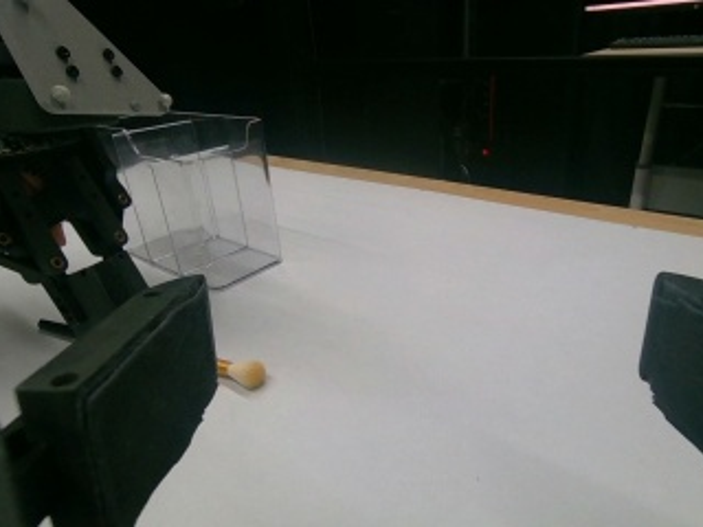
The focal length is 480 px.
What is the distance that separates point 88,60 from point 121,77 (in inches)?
0.59

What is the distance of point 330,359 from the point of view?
0.795ft

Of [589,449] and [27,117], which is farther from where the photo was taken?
[27,117]

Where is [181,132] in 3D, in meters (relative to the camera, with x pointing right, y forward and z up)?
(-0.123, 0.358, 0.096)

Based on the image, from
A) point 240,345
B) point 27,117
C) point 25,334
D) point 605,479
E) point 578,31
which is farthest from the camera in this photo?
point 578,31

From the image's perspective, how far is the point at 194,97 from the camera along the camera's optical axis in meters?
1.329

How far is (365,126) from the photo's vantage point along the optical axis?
164.0 cm

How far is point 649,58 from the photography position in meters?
0.918

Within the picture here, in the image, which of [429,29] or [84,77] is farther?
[429,29]

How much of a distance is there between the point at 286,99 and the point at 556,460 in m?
1.510

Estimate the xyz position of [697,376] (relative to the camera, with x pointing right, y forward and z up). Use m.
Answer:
(0.055, 0.072, -0.018)

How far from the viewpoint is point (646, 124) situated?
138.0 cm

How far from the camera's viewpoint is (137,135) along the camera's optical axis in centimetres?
33.8

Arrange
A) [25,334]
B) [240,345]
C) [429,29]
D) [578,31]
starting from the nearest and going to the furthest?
[240,345], [25,334], [578,31], [429,29]

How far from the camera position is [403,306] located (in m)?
0.284

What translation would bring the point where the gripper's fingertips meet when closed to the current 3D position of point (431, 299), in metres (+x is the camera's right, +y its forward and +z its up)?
(0.032, 0.176, -0.015)

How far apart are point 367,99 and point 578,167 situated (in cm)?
79.1

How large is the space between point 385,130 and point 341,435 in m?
1.545

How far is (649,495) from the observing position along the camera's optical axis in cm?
15.4

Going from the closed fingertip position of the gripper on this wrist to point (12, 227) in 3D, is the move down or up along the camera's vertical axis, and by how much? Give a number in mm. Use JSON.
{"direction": "up", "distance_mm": 22}

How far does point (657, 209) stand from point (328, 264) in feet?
5.113

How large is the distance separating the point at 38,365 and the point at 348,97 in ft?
4.866

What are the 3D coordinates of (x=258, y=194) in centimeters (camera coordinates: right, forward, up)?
(-6.1, 32.3, 4.6)

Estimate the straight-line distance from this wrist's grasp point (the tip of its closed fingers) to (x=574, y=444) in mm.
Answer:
114

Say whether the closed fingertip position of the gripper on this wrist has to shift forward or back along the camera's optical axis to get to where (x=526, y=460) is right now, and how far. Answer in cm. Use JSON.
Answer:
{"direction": "forward", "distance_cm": 6.2}

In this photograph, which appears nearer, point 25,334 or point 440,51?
point 25,334

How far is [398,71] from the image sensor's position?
1.308 metres
